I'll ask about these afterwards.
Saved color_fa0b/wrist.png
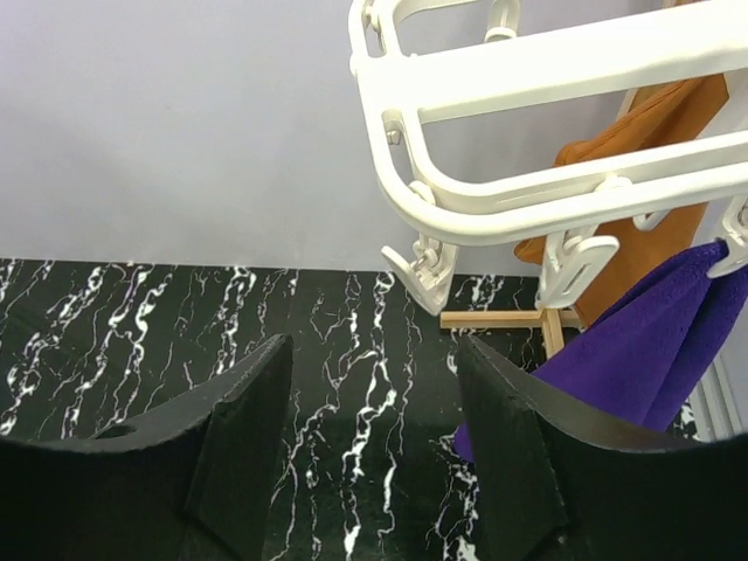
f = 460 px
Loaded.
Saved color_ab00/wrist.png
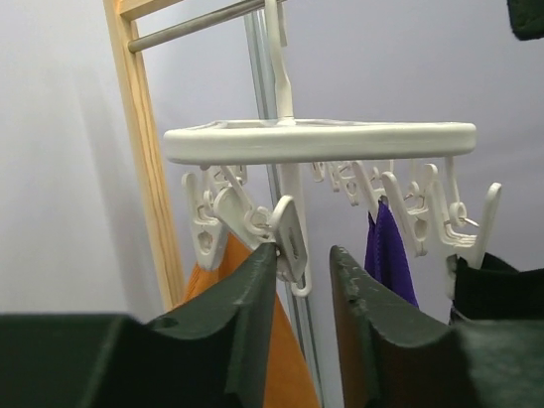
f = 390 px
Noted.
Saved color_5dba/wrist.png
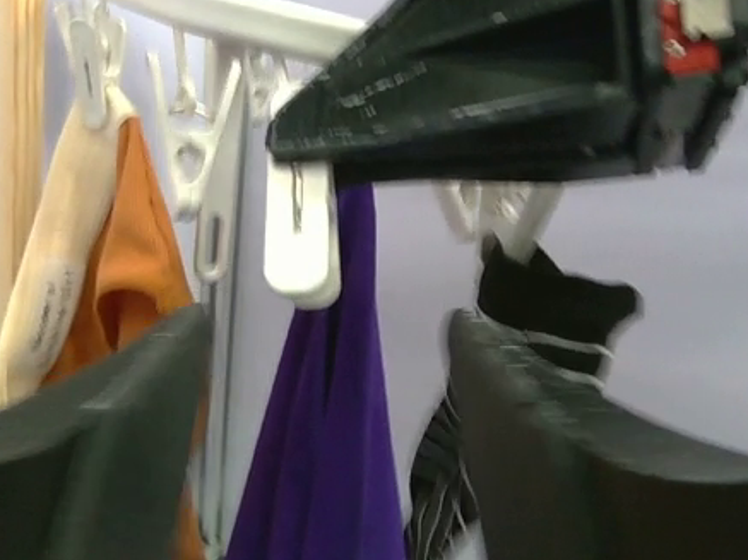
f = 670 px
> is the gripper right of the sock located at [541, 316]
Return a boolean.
False
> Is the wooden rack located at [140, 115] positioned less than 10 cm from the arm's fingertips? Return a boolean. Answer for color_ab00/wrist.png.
False
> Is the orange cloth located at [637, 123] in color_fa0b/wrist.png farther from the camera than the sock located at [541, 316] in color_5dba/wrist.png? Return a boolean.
True
